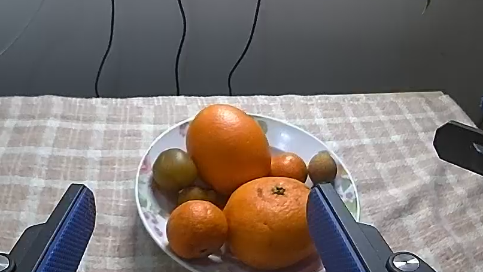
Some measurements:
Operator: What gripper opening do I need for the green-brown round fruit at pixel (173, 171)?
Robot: 3.3 centimetres.
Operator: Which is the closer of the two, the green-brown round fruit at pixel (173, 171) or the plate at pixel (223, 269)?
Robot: The plate.
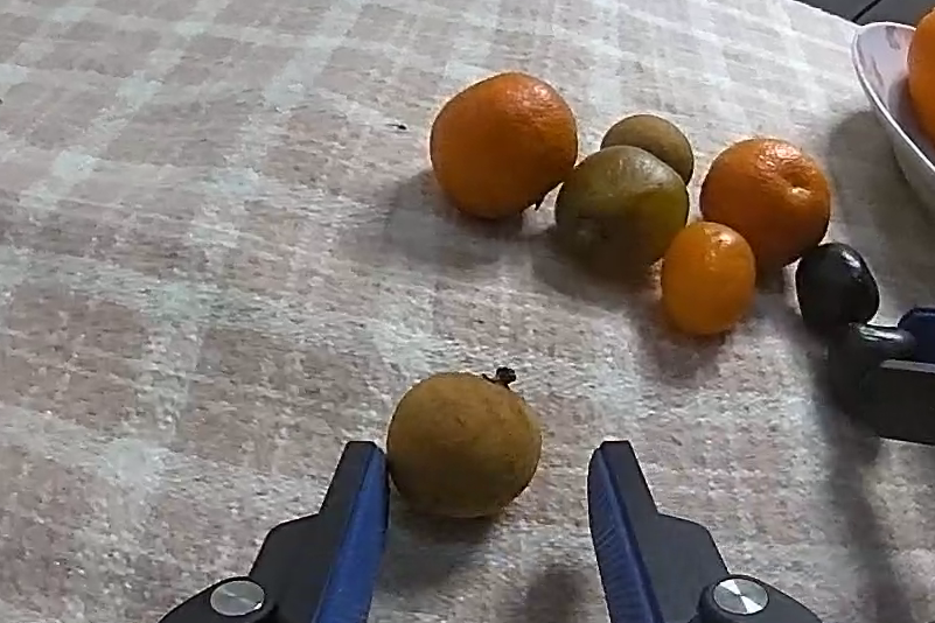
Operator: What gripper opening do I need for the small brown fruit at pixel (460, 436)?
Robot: 2.7 centimetres.
